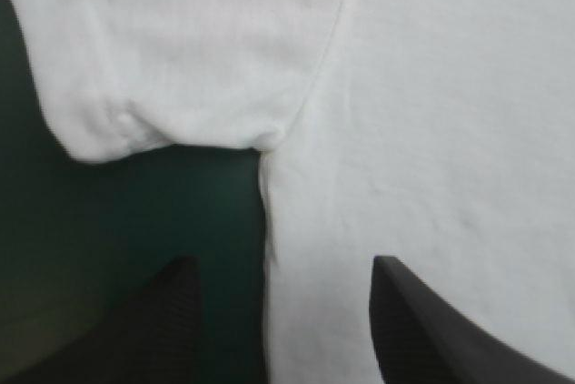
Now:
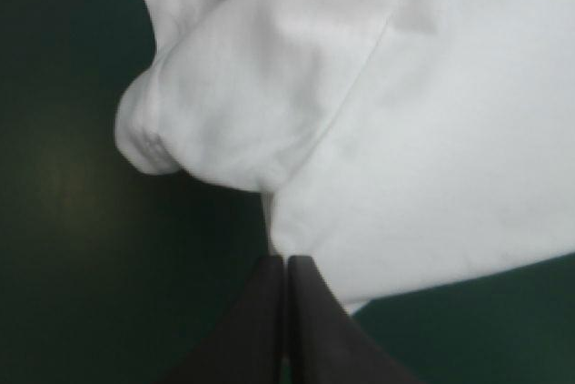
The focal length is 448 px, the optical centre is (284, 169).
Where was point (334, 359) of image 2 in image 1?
on the gripper
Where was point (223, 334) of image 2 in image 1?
on the gripper
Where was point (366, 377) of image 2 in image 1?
on the gripper
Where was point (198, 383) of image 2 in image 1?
on the gripper
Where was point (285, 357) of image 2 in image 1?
on the gripper
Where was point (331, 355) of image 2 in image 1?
on the gripper
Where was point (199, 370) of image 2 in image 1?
on the gripper
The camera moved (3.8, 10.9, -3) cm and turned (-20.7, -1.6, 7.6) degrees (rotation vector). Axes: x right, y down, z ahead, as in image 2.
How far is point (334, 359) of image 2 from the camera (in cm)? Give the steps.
Match in image 1: it moves with the camera, so can't triangulate
Estimated depth ≈ 7.1 cm
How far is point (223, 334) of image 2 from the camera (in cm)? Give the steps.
Match in image 1: it moves with the camera, so can't triangulate
Estimated depth ≈ 7.9 cm
